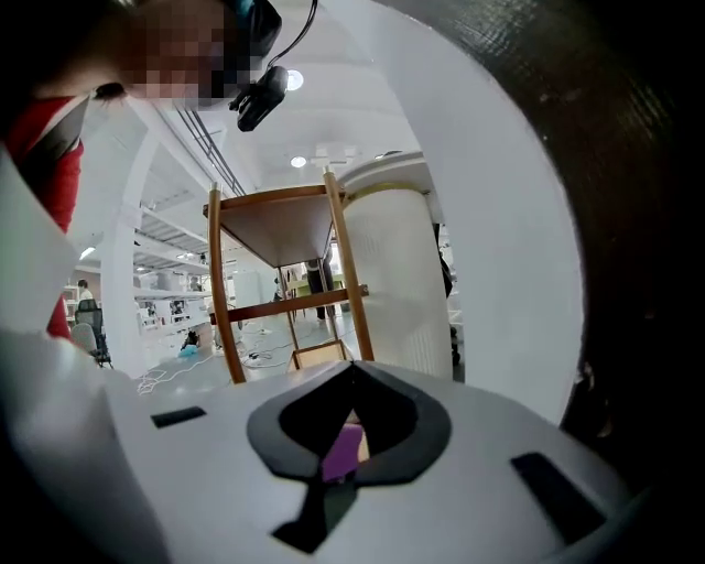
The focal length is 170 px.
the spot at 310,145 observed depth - 4080 millimeters
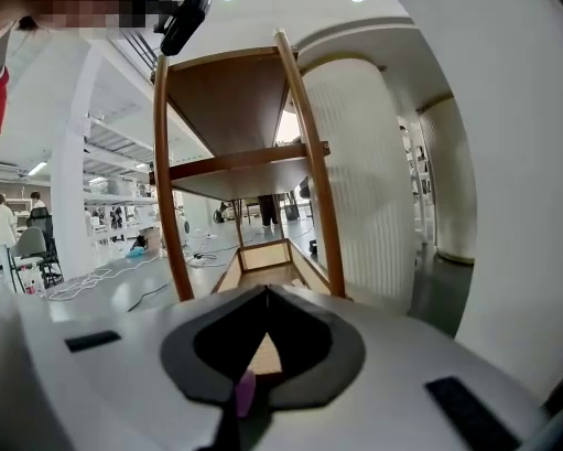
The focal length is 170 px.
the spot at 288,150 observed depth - 212 millimeters
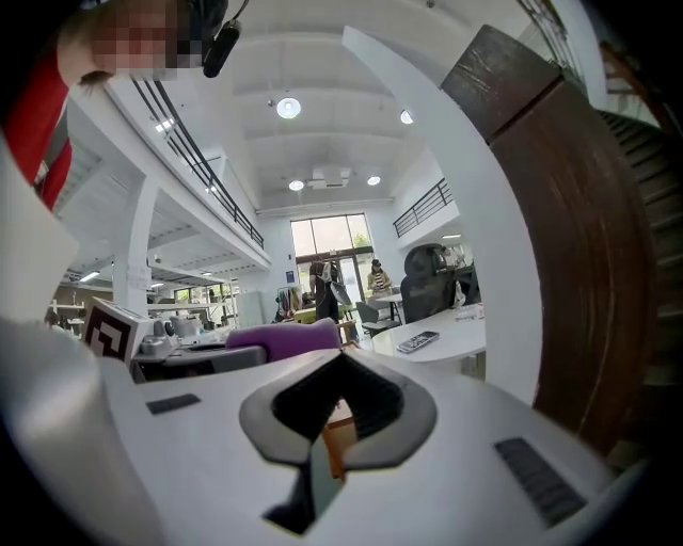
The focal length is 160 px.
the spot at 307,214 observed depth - 5742 millimeters
